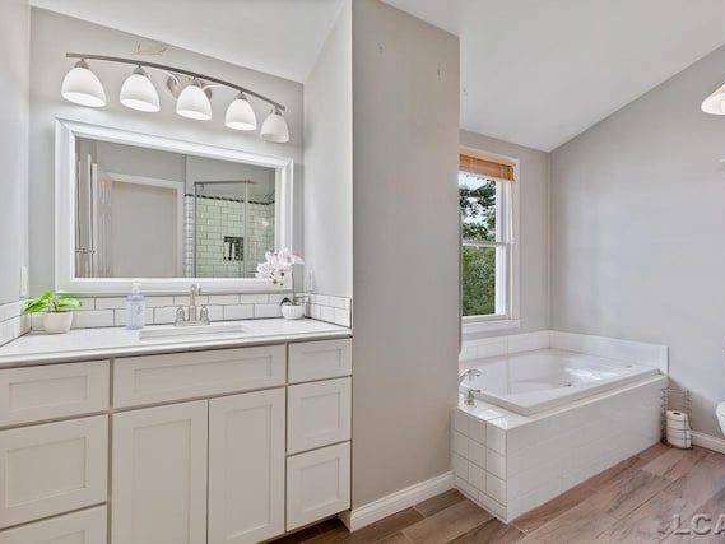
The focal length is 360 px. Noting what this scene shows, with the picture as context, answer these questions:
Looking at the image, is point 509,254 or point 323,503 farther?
point 509,254

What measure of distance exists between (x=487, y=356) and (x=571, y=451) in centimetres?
104

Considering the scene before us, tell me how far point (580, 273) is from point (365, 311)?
2.31m

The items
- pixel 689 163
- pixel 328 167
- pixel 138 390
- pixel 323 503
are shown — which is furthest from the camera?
pixel 689 163

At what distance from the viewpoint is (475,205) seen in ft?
10.1

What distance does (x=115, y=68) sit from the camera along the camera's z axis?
1.70m

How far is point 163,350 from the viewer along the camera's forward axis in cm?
122

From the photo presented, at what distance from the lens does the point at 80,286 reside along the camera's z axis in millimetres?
1606

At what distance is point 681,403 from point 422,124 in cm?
259

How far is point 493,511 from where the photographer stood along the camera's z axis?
171 centimetres

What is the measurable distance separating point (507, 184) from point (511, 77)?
3.23ft

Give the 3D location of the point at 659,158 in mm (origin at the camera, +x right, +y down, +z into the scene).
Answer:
(2108, -806, 2631)

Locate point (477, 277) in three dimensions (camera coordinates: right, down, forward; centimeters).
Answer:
(96, 4, 306)

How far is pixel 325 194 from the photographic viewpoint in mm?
1896

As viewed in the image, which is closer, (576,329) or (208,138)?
(208,138)

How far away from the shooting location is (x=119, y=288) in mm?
1683

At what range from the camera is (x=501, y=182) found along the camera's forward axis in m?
3.14

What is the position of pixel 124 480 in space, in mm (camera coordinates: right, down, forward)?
(-779, 683, 1177)

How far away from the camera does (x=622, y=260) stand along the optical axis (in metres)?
2.83

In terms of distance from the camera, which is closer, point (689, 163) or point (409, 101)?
point (409, 101)

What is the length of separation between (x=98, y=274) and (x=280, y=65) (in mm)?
1434

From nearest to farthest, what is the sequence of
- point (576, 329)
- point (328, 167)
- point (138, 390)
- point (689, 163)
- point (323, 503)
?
point (138, 390), point (323, 503), point (328, 167), point (689, 163), point (576, 329)

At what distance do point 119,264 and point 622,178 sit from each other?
3.41 m
